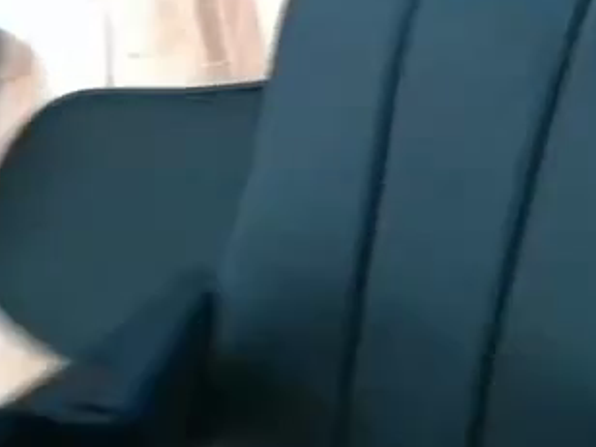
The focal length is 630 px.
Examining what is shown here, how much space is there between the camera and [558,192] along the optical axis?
0.222 feet

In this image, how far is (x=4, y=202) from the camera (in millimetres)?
156

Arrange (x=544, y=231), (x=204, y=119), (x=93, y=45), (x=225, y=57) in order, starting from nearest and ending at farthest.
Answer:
(x=544, y=231)
(x=204, y=119)
(x=225, y=57)
(x=93, y=45)

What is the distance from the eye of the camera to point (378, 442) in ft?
0.260

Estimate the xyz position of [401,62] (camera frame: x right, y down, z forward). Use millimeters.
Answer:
(13, -20, 76)

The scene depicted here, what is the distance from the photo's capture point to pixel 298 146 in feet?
0.271

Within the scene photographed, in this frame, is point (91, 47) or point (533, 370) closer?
point (533, 370)

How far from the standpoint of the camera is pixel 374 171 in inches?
3.05

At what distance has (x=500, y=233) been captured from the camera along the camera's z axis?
0.070 meters

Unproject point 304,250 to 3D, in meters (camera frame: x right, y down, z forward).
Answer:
(0.001, 0.003, 0.082)

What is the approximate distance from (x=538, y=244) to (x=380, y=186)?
20mm

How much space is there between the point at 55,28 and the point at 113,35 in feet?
0.135

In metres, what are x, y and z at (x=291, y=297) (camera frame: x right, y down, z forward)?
(-0.001, 0.010, 0.083)

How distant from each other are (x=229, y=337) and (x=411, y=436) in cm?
2.8

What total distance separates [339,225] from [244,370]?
0.025 meters

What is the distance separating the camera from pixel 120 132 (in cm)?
14.0

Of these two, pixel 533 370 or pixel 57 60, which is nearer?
pixel 533 370

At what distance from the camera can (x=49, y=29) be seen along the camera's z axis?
0.823 feet

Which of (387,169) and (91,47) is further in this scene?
(91,47)

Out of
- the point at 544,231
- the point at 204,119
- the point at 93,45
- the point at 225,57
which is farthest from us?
the point at 93,45

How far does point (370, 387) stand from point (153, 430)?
27 millimetres

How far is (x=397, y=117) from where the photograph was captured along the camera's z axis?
2.99 inches
